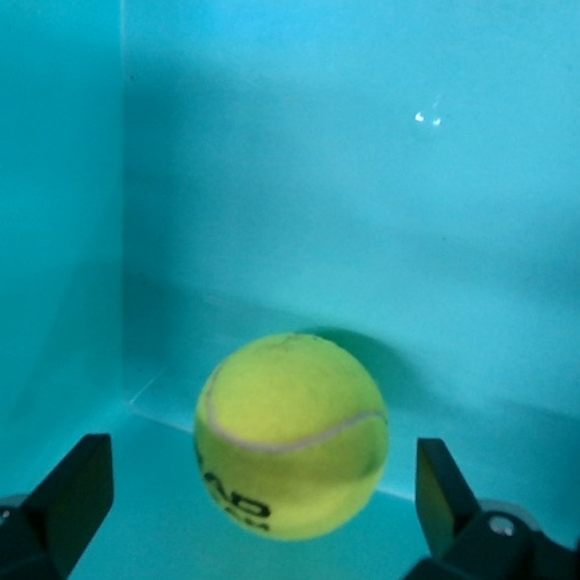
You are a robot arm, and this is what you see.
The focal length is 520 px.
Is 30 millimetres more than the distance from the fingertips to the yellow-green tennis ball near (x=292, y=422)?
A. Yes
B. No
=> A. Yes
